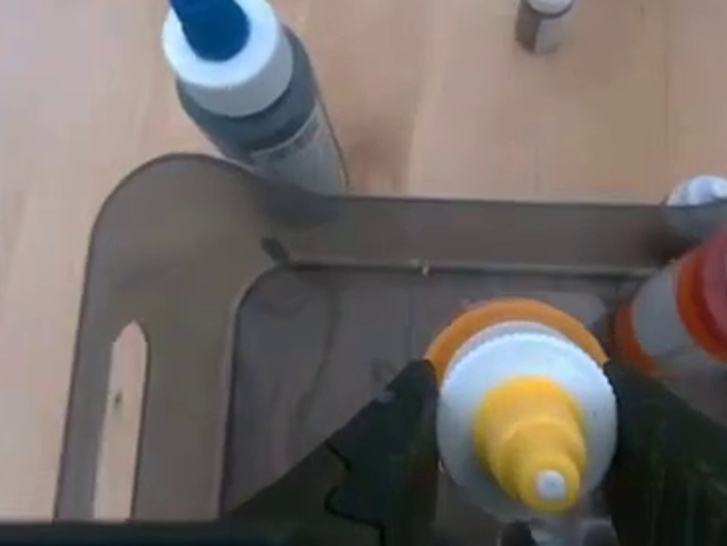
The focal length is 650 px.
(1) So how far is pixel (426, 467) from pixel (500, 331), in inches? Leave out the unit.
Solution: 1.1
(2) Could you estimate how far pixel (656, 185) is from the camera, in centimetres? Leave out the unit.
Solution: 23.1
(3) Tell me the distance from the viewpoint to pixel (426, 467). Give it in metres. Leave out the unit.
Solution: 0.088
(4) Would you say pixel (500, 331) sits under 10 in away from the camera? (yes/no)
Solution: Yes.
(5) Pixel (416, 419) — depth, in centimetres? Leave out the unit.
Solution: 8.4
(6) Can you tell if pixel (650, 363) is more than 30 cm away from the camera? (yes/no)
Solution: No.
